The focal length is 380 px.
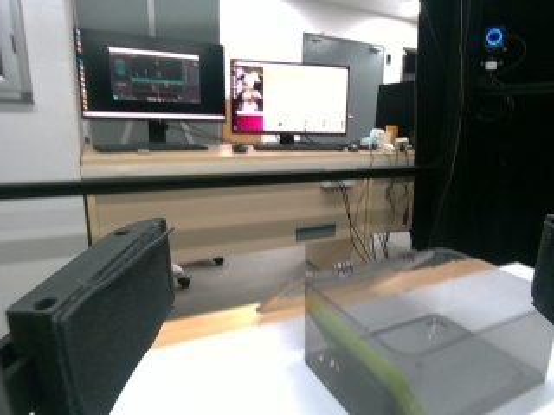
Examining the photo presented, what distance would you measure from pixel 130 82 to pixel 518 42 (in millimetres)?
1567

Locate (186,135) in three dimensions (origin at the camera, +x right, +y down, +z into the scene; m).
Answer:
(-0.496, -0.398, 2.124)

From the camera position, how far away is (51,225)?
128.9cm

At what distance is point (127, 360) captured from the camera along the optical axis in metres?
0.08

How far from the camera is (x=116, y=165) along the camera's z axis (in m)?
1.30

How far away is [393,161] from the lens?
1.73m

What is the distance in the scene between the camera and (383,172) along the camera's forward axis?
54.89 inches

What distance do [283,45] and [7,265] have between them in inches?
138.62

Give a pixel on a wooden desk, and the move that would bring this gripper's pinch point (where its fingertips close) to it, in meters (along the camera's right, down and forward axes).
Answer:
[231,208], offset (-0.203, -0.003, 1.440)

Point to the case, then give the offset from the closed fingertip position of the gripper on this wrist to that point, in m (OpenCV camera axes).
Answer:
(369, 367), offset (0.055, 0.126, 0.191)

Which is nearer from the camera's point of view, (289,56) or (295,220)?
(295,220)

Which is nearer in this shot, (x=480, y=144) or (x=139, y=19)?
(x=480, y=144)

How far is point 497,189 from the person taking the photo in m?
1.52

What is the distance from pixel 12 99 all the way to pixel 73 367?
4.498 ft

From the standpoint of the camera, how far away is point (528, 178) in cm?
138.1

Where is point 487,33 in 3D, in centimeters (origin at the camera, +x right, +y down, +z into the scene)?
(82.0, -68.0, 138.1)

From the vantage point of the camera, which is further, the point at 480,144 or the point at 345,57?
the point at 345,57

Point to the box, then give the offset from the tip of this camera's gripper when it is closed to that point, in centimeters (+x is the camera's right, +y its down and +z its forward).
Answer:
[466, 346], offset (13.5, 10.9, 18.4)

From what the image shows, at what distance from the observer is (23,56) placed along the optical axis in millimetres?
1147

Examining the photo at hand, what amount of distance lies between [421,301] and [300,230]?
118.6cm
